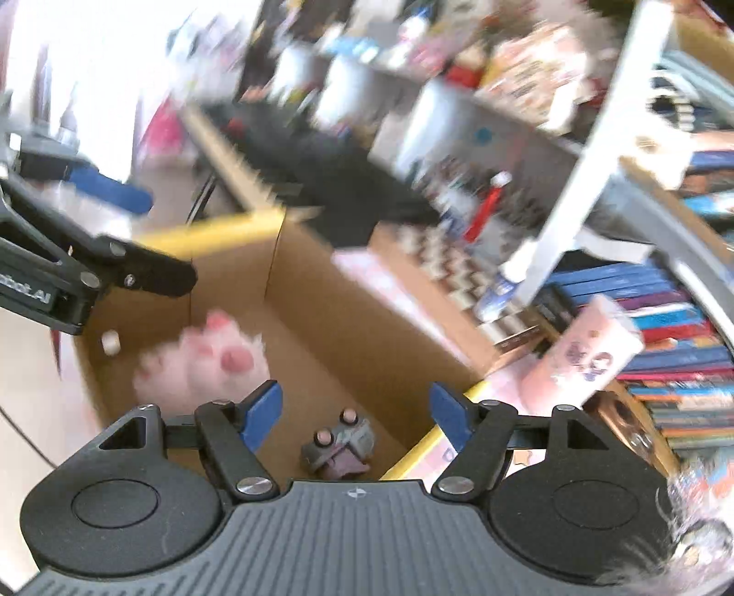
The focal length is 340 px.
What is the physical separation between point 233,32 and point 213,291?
233.8cm

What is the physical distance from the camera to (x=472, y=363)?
41.2 cm

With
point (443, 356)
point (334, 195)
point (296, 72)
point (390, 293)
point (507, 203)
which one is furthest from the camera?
point (296, 72)

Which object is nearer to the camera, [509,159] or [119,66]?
[509,159]

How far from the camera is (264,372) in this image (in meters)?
0.243

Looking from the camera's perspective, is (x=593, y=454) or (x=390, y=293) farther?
(x=390, y=293)

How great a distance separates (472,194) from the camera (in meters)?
0.697

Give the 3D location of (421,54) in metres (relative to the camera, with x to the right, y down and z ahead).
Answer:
(0.154, -0.571, 0.620)

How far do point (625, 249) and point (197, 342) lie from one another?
54.2cm

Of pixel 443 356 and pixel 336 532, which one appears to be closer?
pixel 336 532

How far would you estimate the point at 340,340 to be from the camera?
308 millimetres

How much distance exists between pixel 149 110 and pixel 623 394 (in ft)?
8.848

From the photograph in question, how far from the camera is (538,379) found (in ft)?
1.228

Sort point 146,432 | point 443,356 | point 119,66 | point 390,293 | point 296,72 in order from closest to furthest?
point 146,432
point 443,356
point 390,293
point 296,72
point 119,66

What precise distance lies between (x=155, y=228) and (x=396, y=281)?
1631 mm

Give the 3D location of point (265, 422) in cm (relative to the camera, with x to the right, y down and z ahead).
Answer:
(-3.0, 4.0, 11.1)

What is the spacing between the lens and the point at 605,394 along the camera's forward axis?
0.371 meters

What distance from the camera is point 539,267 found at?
1.518 feet

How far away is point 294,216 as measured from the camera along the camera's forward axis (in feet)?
1.746

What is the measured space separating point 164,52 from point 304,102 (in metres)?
1.476

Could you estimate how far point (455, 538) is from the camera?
0.135 ft

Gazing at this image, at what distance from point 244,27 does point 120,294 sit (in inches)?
94.59

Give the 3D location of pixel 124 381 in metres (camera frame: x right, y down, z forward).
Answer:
(-0.202, 0.067, 0.247)
